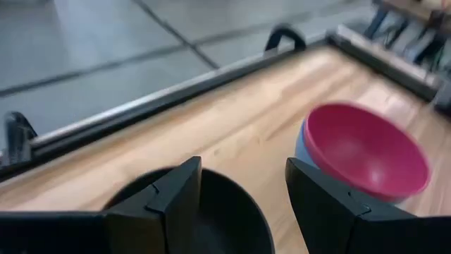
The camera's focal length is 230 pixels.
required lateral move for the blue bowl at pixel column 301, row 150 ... right
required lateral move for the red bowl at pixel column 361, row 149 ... right
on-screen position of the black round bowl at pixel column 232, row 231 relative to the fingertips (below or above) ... below
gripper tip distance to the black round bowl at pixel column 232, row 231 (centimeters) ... 16.0
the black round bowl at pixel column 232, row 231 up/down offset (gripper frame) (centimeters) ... 12.9 down
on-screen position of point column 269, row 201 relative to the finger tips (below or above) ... below
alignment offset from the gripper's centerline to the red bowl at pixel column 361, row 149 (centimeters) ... 19.2 right, 9.0 down
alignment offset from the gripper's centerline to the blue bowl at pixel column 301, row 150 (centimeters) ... 8.9 right, 7.7 down
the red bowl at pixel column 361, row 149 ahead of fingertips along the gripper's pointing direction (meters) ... 0.217
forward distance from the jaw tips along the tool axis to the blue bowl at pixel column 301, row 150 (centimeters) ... 18.3
